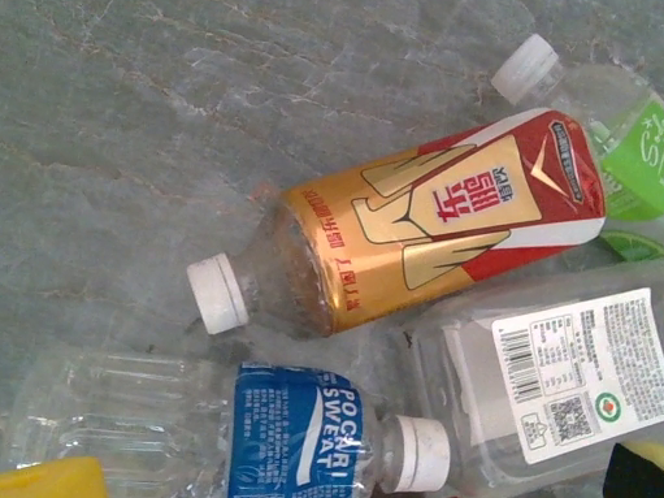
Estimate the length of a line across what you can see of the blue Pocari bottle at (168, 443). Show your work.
Actual span ≈ 18.2 cm
Endpoints: (8, 430), (448, 467)
Span in the image = √((448 − 8)² + (467 − 430)²) = 442 px
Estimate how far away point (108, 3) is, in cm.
25.1
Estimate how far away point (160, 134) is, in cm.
24.6
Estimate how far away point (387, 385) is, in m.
0.25
